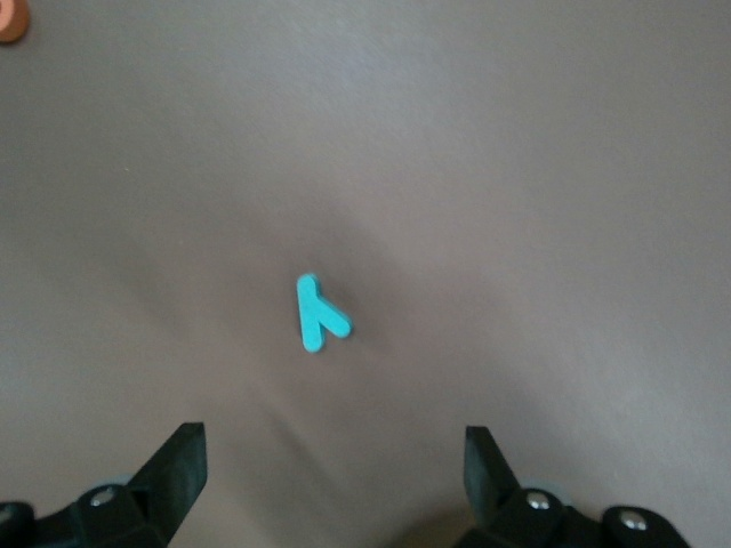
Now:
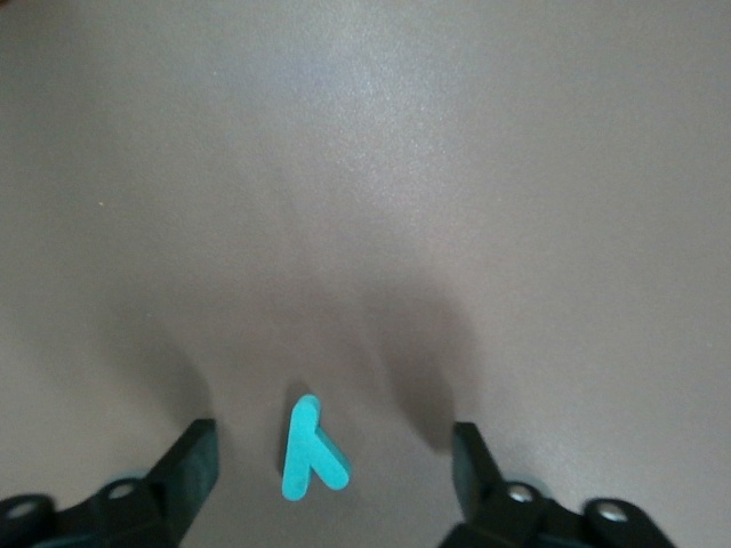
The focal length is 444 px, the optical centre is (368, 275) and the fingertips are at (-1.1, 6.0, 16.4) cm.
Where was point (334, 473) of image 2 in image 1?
[337, 323]
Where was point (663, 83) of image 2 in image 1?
out of view
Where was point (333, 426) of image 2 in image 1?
[332, 291]
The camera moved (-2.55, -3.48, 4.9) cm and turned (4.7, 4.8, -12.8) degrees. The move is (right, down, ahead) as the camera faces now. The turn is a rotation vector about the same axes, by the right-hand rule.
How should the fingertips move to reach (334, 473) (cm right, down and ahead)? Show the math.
Same point in image 1: (337, 323)
Lens distortion: small
Without the rotation = (337, 323) rotated by (-4.7, -4.8, 12.8) degrees = (285, 348)
Disparity in y = 348 - 473 = -125 px
Pixels from centre = 348 - 275 = 73 px
Depth = (focal length * move down - pixels from centre * move ahead) / disparity = (444 * (-3.48) - 73 * 4.9) / (-125) = (-1545.12 - 357.7) / (-125) = -1902.82 / (-125) = 15.2 cm
Right of the camera = (x - centre x) * depth / focal length = (334 - 368) * 15.2 / 444 = -1.2 cm
Down from the camera = (y - centre y) * depth / focal length = (473 - 275) * 15.2 / 444 = 6.8 cm
Offset = (right, down, depth) - fingertips = (-1.2, 6.8, 15.2) - (-1.1, 6.0, 16.4) = (-0.1, 0.8, -1.2) cm
Between the fingers? yes
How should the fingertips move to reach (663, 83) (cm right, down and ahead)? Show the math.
Same point in image 1: out of view, so can't triangulate
Depth by eye ~ 15.2 cm
Right of the camera ~ 10.2 cm
Down from the camera ~ -6.7 cm
Offset = (right, down, depth) - fingertips = (10.2, -6.7, 15.2) - (-1.1, 6.0, 16.4) = (11.3, -12.7, -1.2) cm
Between the fingers? no
